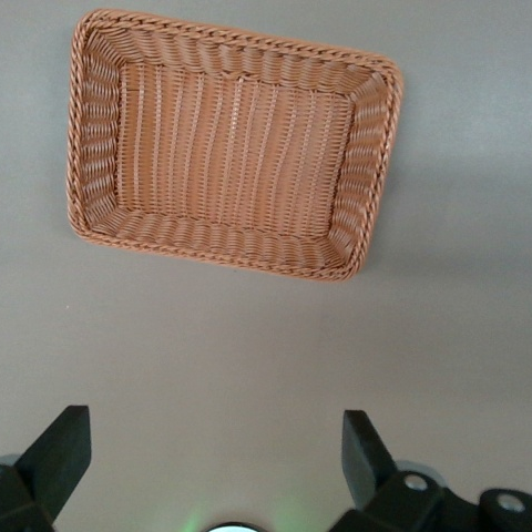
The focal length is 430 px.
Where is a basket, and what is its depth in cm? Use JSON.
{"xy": [229, 146], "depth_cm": 51.7}
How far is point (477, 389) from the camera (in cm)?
60.5
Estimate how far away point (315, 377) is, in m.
0.61
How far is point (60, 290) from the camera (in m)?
0.58
